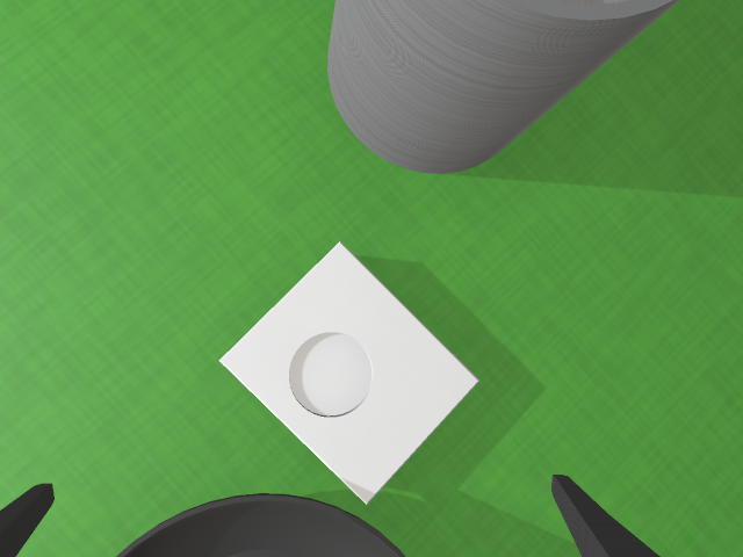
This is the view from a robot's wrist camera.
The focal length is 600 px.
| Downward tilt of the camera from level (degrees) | 81 deg |
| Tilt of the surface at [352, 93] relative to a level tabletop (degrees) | 90 deg |
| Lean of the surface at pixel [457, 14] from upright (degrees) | 0 deg |
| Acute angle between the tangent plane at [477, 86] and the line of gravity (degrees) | 0 deg |
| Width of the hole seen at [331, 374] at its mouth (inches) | 1in |
